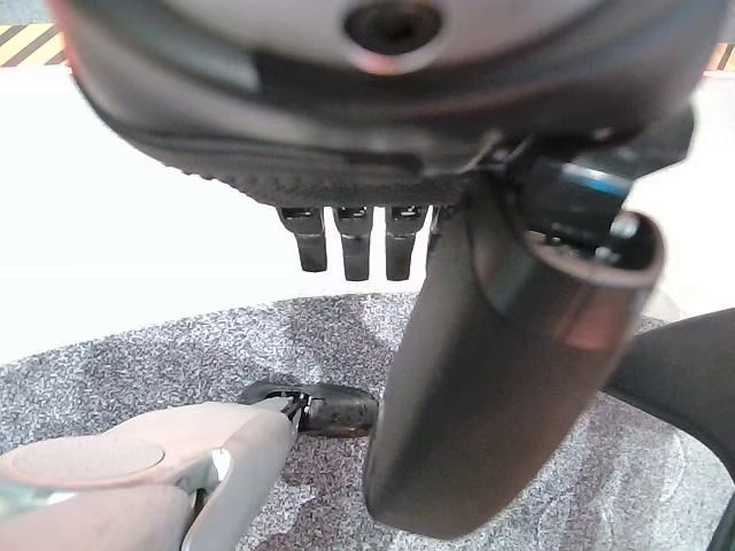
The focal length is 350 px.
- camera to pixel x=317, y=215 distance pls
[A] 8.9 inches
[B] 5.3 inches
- B
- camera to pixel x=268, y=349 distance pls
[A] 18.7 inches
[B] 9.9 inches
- A
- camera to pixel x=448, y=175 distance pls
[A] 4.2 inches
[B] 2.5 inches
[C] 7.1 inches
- B
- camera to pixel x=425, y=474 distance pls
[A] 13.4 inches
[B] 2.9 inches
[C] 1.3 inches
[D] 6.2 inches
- B
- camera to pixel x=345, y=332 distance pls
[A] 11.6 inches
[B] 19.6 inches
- B
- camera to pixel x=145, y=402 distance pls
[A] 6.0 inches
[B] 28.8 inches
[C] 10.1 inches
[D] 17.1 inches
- D
